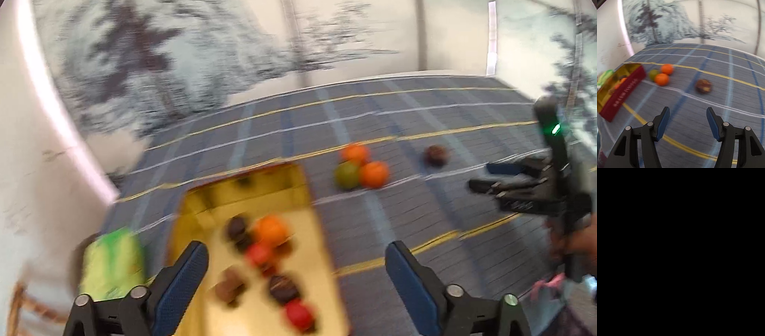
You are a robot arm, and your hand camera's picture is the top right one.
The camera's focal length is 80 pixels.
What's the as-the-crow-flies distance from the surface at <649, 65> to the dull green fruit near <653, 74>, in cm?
roughly 14.4 cm

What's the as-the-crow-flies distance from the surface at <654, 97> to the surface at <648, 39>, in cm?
roughly 85.8 cm

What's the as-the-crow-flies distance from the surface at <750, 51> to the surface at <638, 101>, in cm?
roughly 81.8 cm

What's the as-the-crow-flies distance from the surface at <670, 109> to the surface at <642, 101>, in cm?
roughly 8.7 cm

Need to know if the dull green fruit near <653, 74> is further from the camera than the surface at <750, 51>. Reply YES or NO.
NO

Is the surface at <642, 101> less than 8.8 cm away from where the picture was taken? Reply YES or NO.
NO

